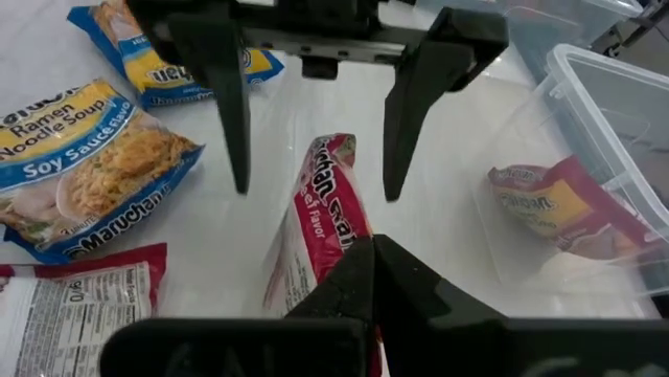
> What's the 3D distance the surface at [647, 206] to the surface at [583, 74] in cm?
14.8 cm.
> Estimate the camera's range to the surface at [131, 62]. Report lengths in cm.
27.2 cm.
> the depth at the surface at [457, 28] in cm?
15.8 cm.
